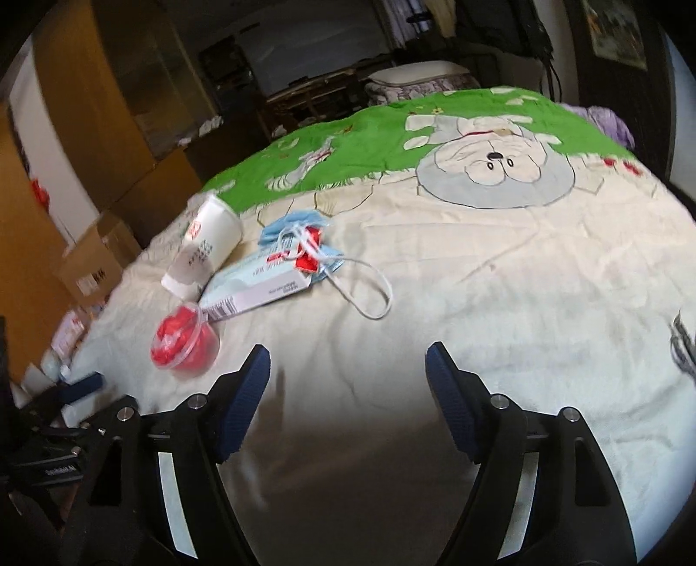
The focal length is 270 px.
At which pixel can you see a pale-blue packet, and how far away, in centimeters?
(256, 289), 17.4 centimeters

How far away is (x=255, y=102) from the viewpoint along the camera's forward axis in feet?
4.721

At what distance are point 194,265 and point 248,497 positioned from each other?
172 mm

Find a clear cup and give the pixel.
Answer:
[185, 344]

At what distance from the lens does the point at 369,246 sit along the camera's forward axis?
0.192 meters

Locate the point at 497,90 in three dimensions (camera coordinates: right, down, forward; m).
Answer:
(0.337, -0.427, 0.426)

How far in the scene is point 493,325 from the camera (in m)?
0.118

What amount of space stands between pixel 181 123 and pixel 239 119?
23.02 inches

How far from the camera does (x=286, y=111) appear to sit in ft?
5.090

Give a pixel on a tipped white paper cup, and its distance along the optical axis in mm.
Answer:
(204, 248), 194 mm

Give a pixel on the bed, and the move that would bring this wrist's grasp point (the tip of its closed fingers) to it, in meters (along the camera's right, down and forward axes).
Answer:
[478,304], offset (0.067, -0.023, 0.000)

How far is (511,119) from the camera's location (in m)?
0.303

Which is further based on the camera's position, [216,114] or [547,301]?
[216,114]

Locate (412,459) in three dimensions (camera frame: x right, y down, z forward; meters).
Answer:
(0.026, 0.074, 0.089)

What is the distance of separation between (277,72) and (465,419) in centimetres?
404.8

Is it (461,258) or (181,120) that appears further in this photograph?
(181,120)

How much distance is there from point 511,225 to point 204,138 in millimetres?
1237

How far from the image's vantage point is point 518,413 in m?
0.061

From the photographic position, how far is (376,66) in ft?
9.497

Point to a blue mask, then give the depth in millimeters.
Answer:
(291, 218), 184 millimeters

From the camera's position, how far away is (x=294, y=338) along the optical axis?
15.9 cm

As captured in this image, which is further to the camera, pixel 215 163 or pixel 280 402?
pixel 215 163
